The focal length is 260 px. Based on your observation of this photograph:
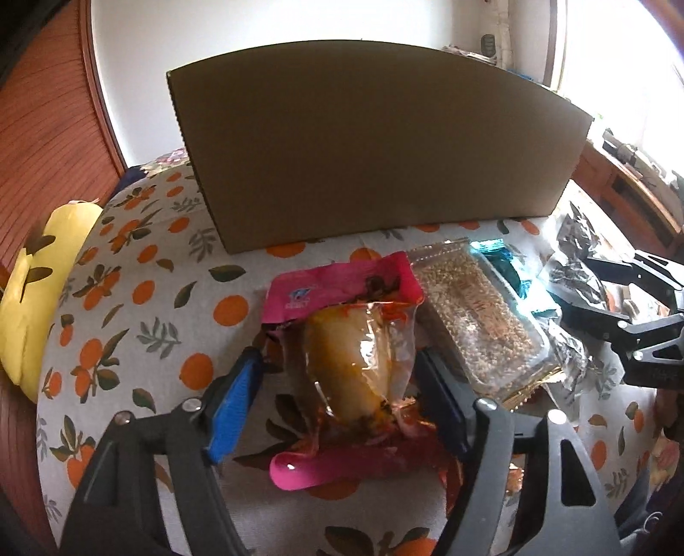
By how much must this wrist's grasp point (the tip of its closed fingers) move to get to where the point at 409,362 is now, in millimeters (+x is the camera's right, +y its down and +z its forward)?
(29, -3, -29)

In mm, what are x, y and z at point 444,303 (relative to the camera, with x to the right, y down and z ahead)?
(49, 9, 116)

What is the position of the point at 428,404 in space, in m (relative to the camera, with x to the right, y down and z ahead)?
(0.032, 0.044, 0.084)

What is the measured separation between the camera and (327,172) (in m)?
0.132

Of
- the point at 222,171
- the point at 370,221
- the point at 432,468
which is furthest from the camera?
the point at 370,221

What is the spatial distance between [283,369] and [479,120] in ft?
0.567

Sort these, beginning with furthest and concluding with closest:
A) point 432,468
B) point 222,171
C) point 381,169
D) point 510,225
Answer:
point 510,225 > point 381,169 > point 222,171 > point 432,468

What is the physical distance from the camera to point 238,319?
136 mm

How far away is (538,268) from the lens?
16.0cm

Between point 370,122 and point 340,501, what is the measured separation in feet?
0.565

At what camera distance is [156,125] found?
1.272 m

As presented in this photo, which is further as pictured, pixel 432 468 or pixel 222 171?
pixel 222 171

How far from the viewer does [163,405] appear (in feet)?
0.334

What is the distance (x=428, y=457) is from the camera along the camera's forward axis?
0.081m

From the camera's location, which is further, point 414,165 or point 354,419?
point 414,165

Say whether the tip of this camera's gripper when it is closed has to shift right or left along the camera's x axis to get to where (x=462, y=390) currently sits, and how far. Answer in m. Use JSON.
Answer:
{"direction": "right", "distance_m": 0.042}

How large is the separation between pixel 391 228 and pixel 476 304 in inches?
3.39

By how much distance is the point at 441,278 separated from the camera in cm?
12.7

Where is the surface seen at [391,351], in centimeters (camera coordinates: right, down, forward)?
(2.1, 2.7, 10.1)

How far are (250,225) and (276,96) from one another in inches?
3.10

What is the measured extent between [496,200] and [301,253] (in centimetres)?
15.4

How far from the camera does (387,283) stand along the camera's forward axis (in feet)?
0.411

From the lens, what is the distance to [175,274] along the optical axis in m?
0.156

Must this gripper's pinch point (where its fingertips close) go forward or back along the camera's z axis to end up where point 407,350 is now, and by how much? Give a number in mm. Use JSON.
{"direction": "back", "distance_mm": 26}

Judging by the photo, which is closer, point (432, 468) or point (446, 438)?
point (446, 438)

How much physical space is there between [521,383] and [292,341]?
0.101m

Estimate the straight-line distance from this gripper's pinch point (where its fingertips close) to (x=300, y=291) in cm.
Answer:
3.7
